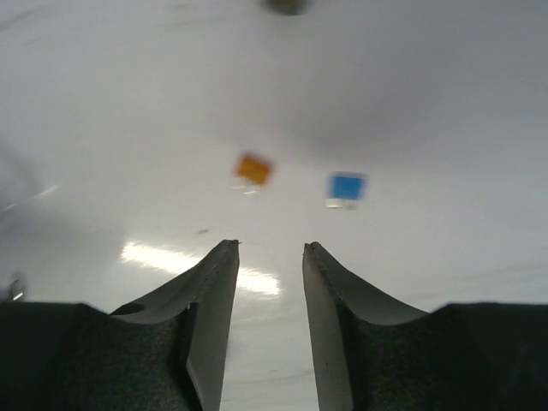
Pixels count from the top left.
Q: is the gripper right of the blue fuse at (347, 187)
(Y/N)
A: N
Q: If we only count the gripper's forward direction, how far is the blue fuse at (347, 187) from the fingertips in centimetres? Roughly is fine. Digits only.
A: 5
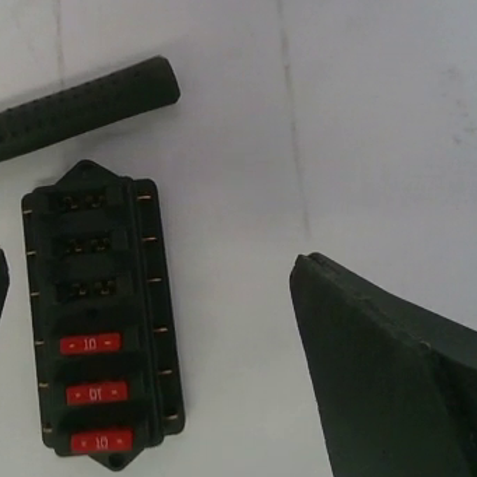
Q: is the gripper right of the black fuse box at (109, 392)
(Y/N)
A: Y
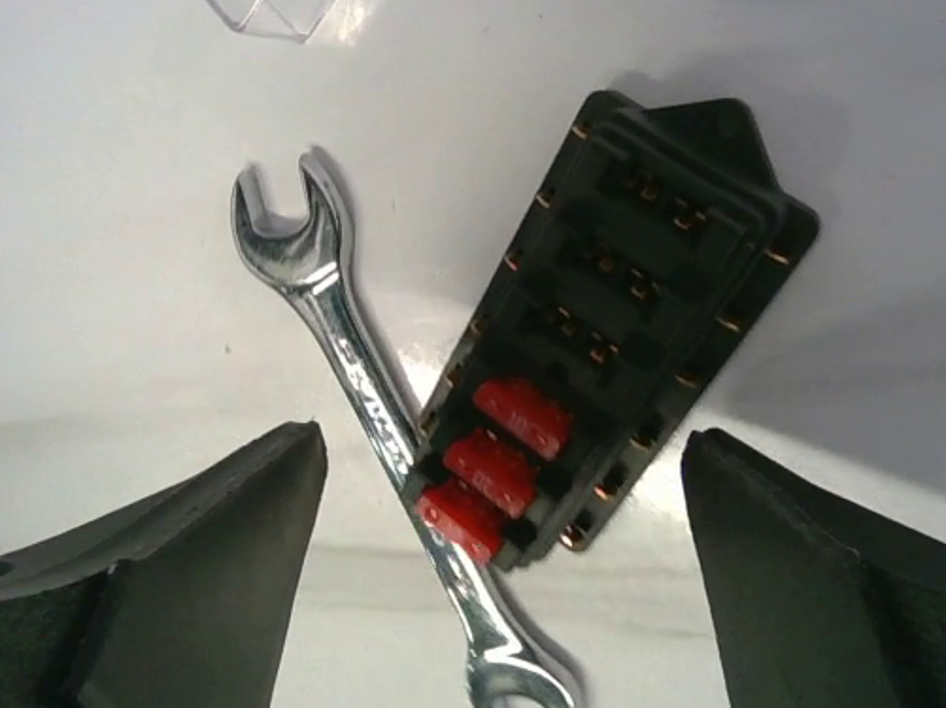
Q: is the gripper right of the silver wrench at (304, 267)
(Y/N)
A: Y
